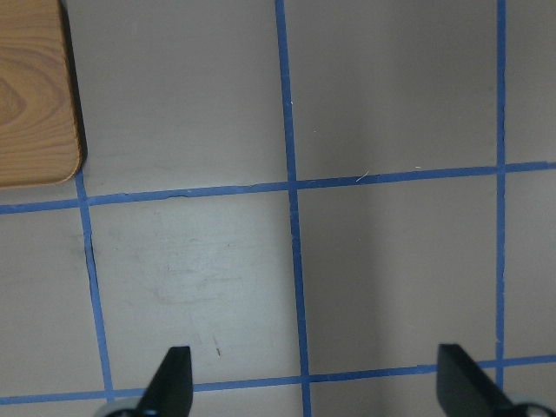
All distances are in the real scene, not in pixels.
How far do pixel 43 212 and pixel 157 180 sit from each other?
0.454ft

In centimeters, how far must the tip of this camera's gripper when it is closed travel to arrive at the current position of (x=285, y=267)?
31.4

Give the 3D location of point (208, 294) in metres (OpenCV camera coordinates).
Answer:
(-0.087, 0.102, 0.477)

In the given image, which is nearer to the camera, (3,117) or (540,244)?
(3,117)

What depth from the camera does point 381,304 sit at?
481 mm

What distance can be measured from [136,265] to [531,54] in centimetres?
50.8

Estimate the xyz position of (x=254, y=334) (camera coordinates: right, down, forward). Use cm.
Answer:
(-3.4, 15.2, 48.5)

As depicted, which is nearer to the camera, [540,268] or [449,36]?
[449,36]

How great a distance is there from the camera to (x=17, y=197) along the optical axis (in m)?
0.459

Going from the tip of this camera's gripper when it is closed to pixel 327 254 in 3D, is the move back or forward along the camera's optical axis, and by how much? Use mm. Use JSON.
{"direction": "forward", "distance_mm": 312}

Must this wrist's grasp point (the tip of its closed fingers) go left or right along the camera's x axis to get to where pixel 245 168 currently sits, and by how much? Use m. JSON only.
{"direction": "left", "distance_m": 0.053}

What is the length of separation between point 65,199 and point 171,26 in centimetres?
22.8

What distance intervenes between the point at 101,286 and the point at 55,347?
0.098 metres

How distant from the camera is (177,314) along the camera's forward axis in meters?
0.480

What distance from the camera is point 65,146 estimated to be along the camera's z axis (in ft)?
1.472

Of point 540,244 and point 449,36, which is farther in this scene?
point 540,244

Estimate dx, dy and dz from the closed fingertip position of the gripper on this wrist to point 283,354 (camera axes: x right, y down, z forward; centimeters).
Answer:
(-1.0, 12.0, 32.8)

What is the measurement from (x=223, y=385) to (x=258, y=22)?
42.6 centimetres

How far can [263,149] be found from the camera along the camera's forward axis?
1.495 ft

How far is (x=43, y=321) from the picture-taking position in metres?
0.479

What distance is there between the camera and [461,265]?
18.75 inches

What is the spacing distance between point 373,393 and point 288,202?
260 millimetres

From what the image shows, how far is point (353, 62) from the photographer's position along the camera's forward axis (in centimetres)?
44.4

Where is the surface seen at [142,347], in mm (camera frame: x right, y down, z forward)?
(-169, 168, 485)

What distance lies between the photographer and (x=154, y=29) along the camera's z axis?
0.437 meters
